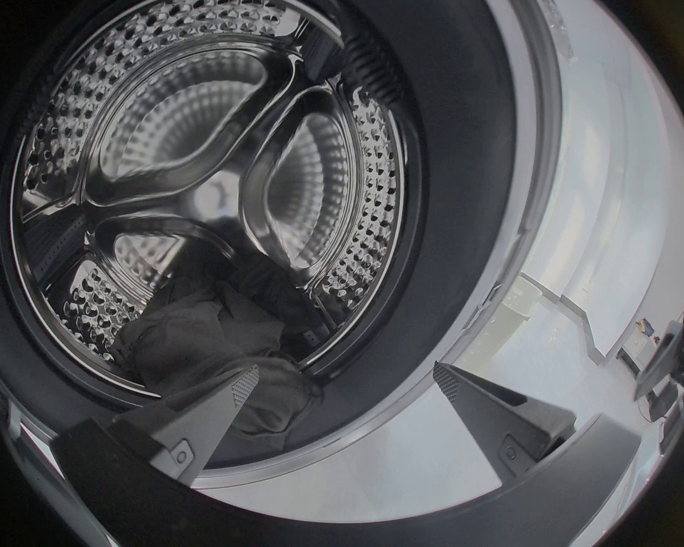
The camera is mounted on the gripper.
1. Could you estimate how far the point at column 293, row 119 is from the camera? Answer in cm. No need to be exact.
Approx. 23 centimeters.
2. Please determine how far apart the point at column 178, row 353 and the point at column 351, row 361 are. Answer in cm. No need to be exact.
Approx. 20 centimeters.
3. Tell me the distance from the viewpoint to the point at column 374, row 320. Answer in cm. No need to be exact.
Approx. 16 centimeters.
